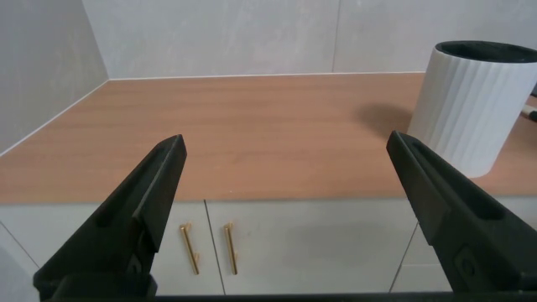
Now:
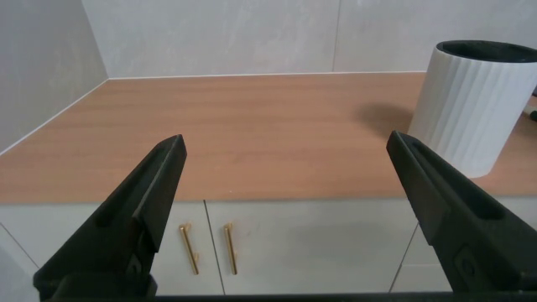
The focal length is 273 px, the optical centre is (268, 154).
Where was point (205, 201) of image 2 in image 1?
[205, 201]
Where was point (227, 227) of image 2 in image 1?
[228, 227]
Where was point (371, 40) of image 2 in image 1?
[370, 41]
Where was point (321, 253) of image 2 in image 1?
[321, 253]
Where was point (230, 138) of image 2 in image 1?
[230, 139]
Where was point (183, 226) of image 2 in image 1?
[183, 226]
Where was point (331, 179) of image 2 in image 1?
[331, 179]
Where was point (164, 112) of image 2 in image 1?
[164, 113]
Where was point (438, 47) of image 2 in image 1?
[437, 47]
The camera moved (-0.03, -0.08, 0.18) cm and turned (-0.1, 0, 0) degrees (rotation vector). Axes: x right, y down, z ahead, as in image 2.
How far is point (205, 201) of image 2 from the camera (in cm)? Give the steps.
Same point in image 1: (205, 201)
Lens distortion: small
Corrected for the turn = (205, 201) rotated by (0.1, 0, 0) degrees = (205, 201)
Shift in x = 205 - 205 = 0 px, too small to triangulate
Depth by eye ≈ 45.8 cm
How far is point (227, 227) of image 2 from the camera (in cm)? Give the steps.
Same point in image 1: (228, 227)
Lens distortion: small
Corrected for the turn = (228, 227) rotated by (0.1, 0, 0) degrees = (228, 226)
Shift in x = 228 - 227 = 1 px, too small to triangulate
Depth by eye ≈ 50.0 cm
